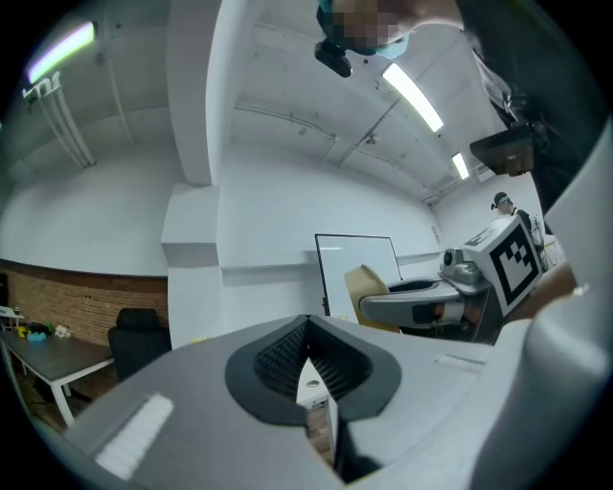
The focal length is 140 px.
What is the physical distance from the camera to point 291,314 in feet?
4.263

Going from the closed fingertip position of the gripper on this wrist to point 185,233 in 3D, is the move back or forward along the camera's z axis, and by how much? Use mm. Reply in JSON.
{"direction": "forward", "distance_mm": 745}

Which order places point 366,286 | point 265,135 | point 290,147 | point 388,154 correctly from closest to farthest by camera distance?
point 366,286 < point 265,135 < point 290,147 < point 388,154

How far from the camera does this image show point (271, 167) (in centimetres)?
159.9

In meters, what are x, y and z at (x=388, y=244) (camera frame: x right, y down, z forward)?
(1.131, -0.003, 1.818)

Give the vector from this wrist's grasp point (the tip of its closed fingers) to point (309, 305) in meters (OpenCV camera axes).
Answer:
(0.038, 0.566, 1.290)

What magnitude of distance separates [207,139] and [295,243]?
109.3 cm

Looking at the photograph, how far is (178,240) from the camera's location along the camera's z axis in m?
0.821

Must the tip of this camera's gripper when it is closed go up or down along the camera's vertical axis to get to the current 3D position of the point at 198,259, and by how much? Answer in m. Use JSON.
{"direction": "down", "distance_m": 0.060}

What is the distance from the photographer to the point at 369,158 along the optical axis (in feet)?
7.089

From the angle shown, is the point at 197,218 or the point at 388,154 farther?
the point at 388,154

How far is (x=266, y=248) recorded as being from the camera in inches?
49.57

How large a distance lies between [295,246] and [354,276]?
1213 millimetres

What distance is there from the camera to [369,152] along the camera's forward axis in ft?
6.591

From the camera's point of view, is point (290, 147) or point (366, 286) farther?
point (290, 147)

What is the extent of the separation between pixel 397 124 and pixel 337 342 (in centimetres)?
288.4

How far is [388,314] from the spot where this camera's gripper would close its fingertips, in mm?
81

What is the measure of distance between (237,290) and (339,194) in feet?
5.667

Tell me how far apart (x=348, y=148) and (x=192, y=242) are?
2319 mm

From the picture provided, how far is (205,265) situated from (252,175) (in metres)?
1.048

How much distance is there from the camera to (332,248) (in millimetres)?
1383

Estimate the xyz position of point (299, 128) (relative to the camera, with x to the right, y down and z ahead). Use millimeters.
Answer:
(-76, -1487, 1563)

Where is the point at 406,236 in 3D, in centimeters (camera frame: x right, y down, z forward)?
(194.5, -15.1, 245.6)

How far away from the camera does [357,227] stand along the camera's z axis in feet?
6.177

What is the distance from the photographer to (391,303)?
0.415 feet

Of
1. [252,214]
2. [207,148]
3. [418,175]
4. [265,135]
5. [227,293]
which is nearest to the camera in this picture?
[207,148]
